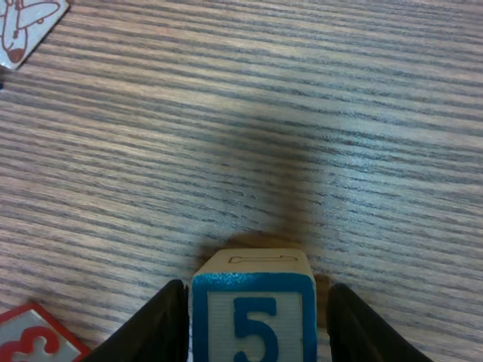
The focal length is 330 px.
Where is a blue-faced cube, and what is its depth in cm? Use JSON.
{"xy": [254, 283], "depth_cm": 7.8}
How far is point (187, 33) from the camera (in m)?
0.113
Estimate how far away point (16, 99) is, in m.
0.115
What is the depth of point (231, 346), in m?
0.076
